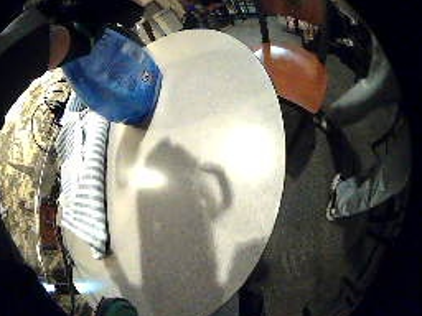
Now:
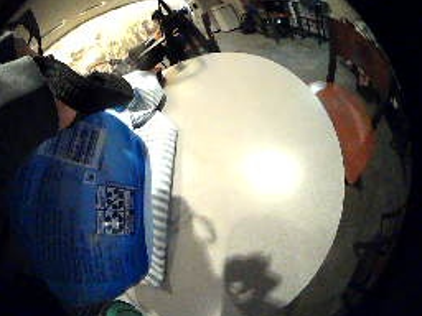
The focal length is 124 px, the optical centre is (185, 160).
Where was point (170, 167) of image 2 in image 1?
[102, 129]
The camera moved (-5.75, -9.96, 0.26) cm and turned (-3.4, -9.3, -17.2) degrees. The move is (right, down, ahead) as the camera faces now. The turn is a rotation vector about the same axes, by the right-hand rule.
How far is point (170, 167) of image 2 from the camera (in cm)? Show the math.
Same point in image 1: (102, 129)
Lens distortion: too large to triangulate
Depth by eye ≈ 17.9 cm
